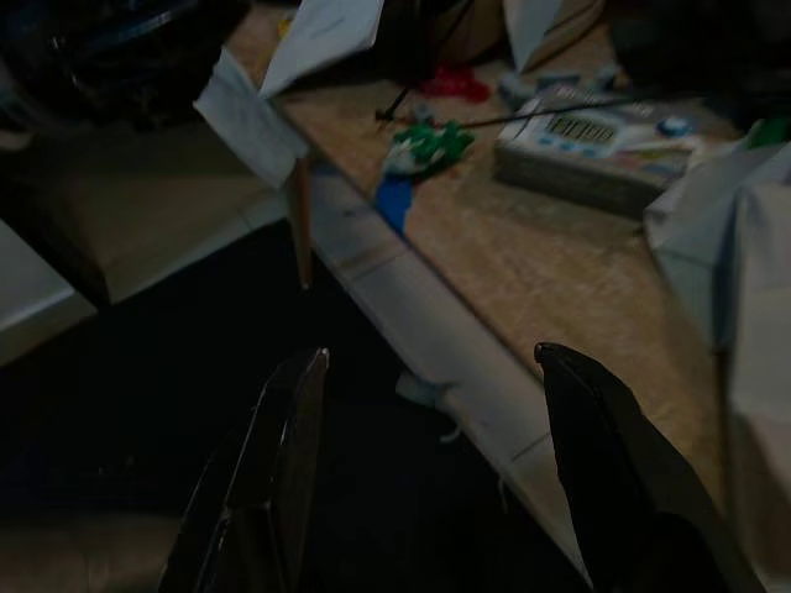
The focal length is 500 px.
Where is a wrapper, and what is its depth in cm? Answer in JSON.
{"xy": [419, 148], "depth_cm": 24.4}
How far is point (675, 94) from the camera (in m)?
0.252
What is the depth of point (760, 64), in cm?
21.9
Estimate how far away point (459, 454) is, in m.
0.850
